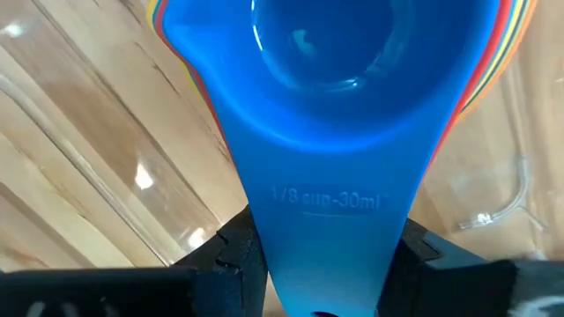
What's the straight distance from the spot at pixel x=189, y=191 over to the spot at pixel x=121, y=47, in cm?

Measured point to point, the spot at pixel x=189, y=191 and the spot at pixel x=121, y=47 are 9.7 centimetres apart.

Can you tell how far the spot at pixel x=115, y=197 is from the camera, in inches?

The z-distance from the camera to the spot at pixel x=115, y=197 is 8.2 inches.

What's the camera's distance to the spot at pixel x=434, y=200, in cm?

In this image, the depth of the spot at pixel x=434, y=200 is roughly 17.9 centimetres.

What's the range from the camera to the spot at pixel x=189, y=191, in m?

Relative to the camera, the spot at pixel x=189, y=191 sits at a depth of 0.198 metres.

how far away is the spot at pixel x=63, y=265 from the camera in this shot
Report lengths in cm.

Measured from the camera, the spot at pixel x=63, y=265 is 25.2 centimetres away.

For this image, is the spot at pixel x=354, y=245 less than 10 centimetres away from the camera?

yes

